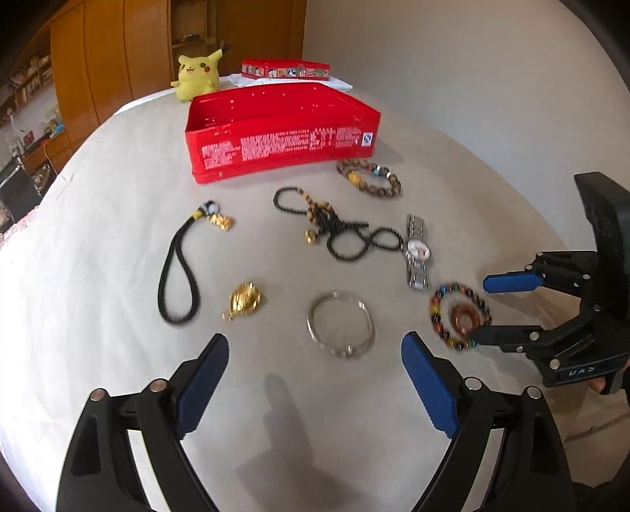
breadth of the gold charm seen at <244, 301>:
0.021 m
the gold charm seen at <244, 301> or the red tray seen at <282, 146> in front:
the gold charm
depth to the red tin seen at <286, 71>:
0.549 m
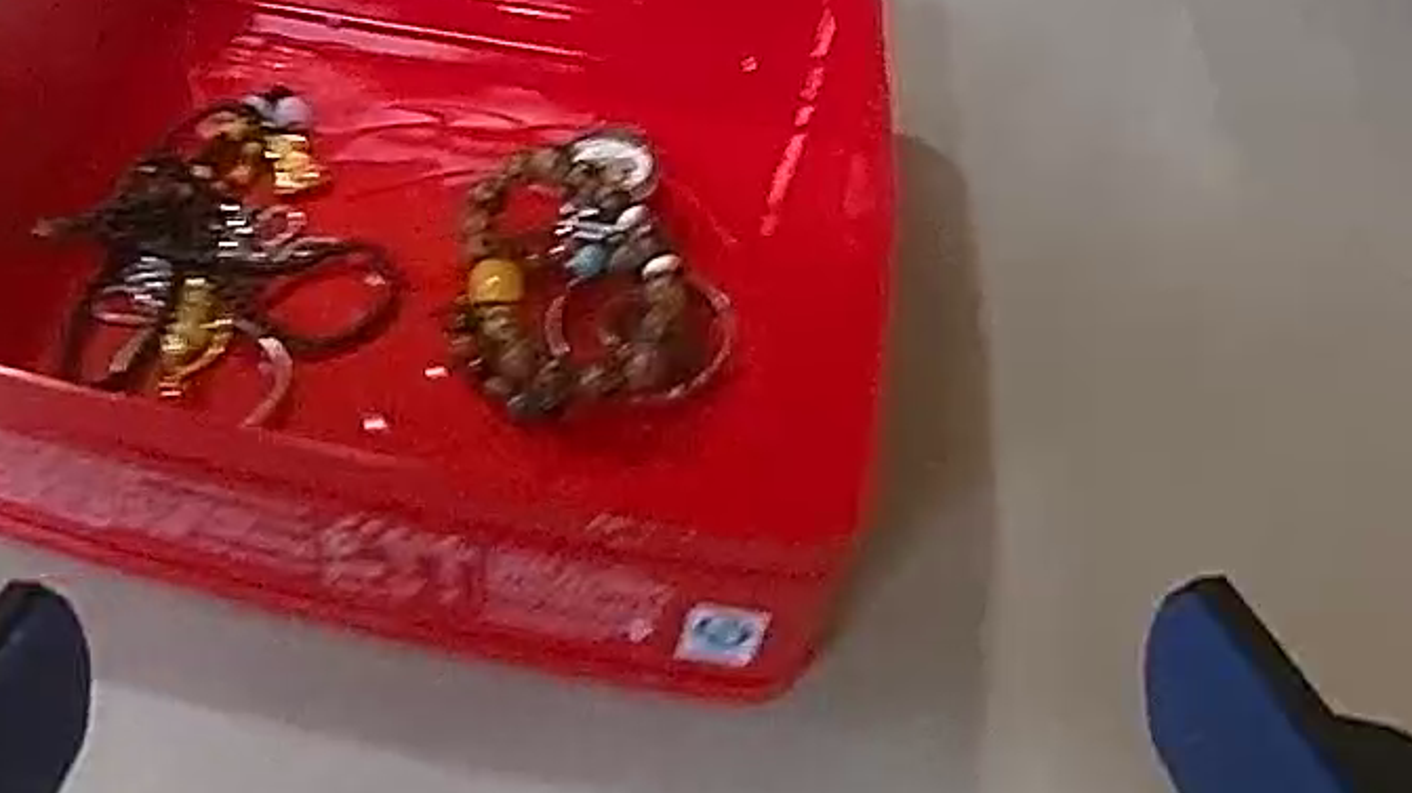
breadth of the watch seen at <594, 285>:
0.066 m
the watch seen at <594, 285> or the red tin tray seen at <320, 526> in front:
the red tin tray
